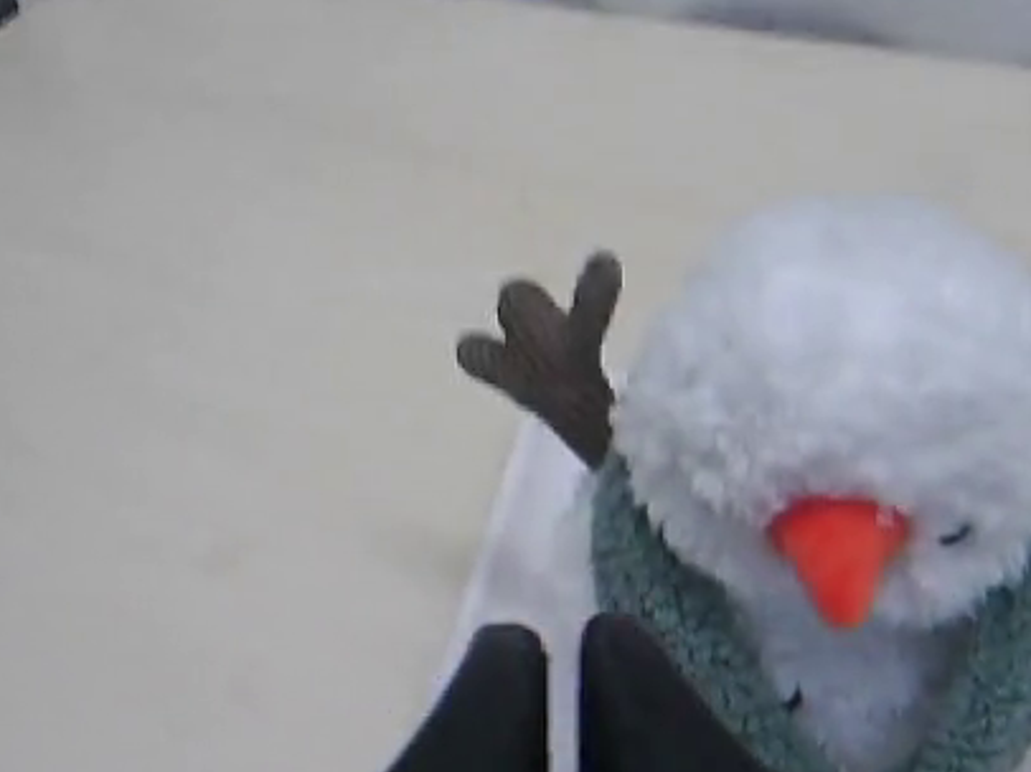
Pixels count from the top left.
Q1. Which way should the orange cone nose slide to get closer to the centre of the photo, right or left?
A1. left

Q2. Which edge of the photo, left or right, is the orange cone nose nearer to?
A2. right

